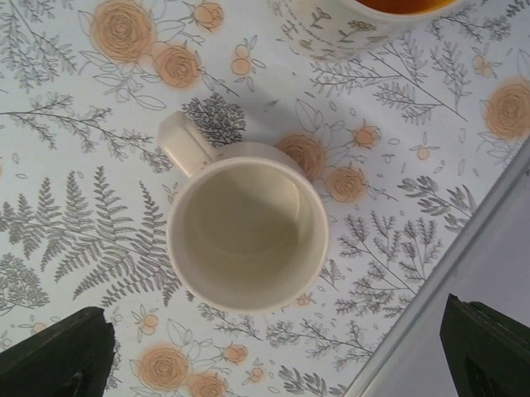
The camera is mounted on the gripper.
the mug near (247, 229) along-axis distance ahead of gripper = 16.6 centimeters
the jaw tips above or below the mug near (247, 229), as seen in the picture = Below
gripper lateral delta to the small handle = 5.5 centimeters to the left
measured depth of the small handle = 19.6 centimeters
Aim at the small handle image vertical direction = Up
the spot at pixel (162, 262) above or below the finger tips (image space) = Above
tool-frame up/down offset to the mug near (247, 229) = 7.0 centimeters down
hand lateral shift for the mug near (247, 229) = 2.9 centimeters to the left
